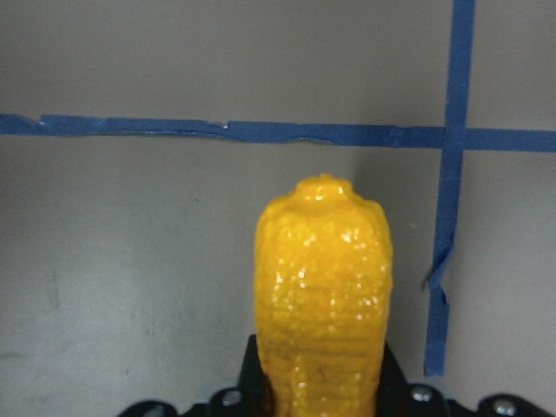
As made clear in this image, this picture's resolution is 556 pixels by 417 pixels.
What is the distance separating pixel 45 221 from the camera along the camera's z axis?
0.678 feet

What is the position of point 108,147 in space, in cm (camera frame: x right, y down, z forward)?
(-8.0, -2.9, 19.9)

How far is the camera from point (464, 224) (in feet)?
0.642

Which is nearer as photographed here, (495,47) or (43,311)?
(495,47)

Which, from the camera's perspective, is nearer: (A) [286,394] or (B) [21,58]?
(A) [286,394]

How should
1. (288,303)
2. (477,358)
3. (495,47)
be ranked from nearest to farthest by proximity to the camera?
(288,303), (495,47), (477,358)

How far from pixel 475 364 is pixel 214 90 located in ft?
0.604

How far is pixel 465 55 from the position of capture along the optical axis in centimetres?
18.3

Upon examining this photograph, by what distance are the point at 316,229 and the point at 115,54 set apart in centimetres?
12.9

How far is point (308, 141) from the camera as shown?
193 mm

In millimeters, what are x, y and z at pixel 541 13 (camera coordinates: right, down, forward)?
(115, -85, 178)

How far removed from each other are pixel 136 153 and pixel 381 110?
11.6cm

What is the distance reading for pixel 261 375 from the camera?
130mm

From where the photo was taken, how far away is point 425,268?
200 millimetres

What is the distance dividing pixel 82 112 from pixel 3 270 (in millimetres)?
90

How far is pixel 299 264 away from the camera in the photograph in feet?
0.434

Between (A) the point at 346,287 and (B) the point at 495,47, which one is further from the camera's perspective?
(B) the point at 495,47

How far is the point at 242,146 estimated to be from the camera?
195mm

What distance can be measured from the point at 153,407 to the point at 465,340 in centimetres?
15.9

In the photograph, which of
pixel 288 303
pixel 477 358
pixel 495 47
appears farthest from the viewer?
pixel 477 358

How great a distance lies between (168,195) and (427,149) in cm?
12.3

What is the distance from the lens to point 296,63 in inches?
7.40

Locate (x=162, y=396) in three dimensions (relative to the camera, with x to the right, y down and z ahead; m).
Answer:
(-0.059, 0.097, 0.218)
